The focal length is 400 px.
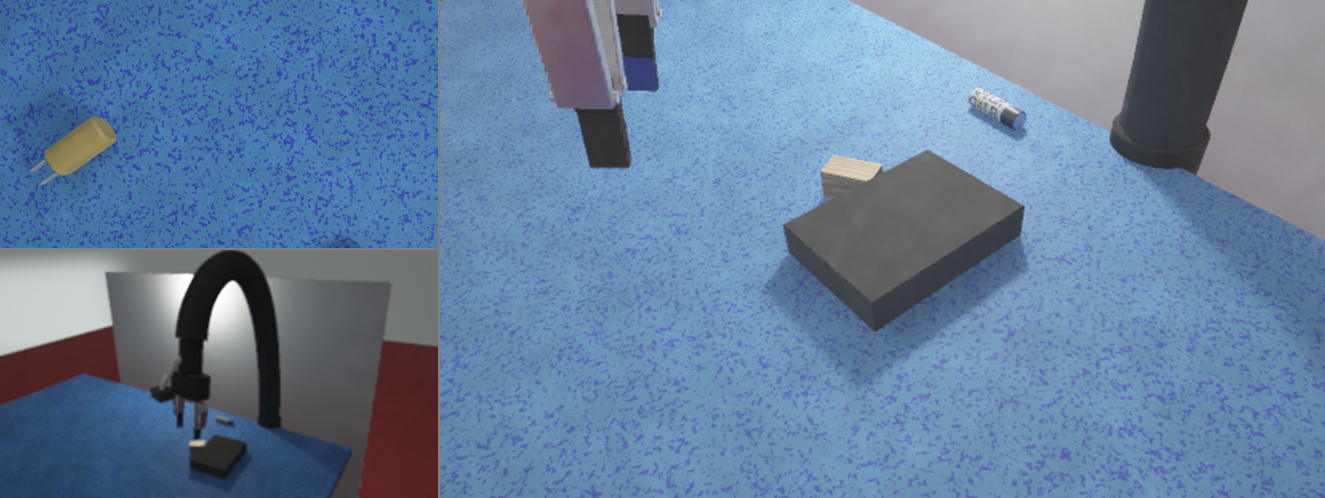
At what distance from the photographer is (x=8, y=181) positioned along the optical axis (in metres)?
0.318

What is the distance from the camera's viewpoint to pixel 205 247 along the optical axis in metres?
0.301

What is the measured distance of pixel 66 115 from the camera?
314 millimetres

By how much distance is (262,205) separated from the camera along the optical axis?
29.7 centimetres

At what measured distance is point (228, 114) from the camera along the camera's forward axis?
30.0 centimetres

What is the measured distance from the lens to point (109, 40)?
0.311m

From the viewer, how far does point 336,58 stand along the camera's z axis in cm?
29.2

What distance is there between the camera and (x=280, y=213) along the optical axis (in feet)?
0.968

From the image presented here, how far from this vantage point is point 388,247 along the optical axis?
287 millimetres
